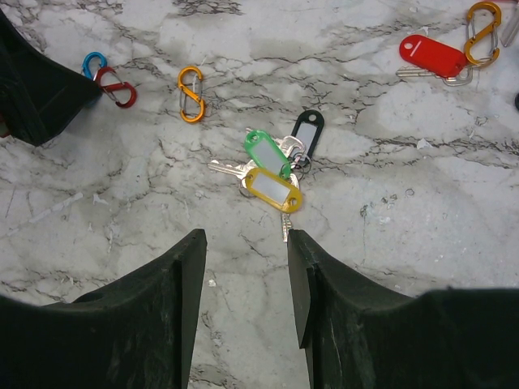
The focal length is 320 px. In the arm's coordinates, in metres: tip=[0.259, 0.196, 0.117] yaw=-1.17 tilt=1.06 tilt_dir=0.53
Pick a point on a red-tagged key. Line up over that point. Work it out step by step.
Red-tagged key: at (430, 55)
Where the gripper would land: (280, 240)
Offset right in the picture: about 0.119 m
Offset up in the picture: about 0.135 m
Picture right, in the arm's axes = (cos(yaw), sin(yaw)) = (cos(-1.17), sin(-1.17)) = (0.390, -0.921)
Picture up, in the arm's axes = (-sin(yaw), cos(yaw)) = (0.921, 0.390)
Move = offset right * picture right + offset up * picture up = 0.119 * (0.390, -0.921) + 0.135 * (0.921, 0.390) = (0.171, -0.057) m
Target = tip + move = (0.259, 0.196) + (0.171, -0.057) = (0.430, 0.139) m
Distance to move = sqrt(0.171^2 + (-0.057)^2) = 0.180 m
Lined up to begin with (within 0.02 m)? 0.180 >= 0.02, so no
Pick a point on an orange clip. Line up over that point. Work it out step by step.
Orange clip: at (482, 20)
Where the gripper would land: (280, 240)
Offset right in the picture: about 0.158 m
Offset up in the picture: about 0.159 m
Picture right, in the arm's axes = (cos(yaw), sin(yaw)) = (cos(-1.17), sin(-1.17)) = (0.390, -0.921)
Picture up, in the arm's axes = (-sin(yaw), cos(yaw)) = (0.921, 0.390)
Move = offset right * picture right + offset up * picture up = 0.158 * (0.390, -0.921) + 0.159 * (0.921, 0.390) = (0.208, -0.084) m
Target = tip + move = (0.259, 0.196) + (0.208, -0.084) = (0.467, 0.112) m
Distance to move = sqrt(0.208^2 + (-0.084)^2) = 0.224 m
Lined up to begin with (within 0.02 m)? 0.224 >= 0.02, so no
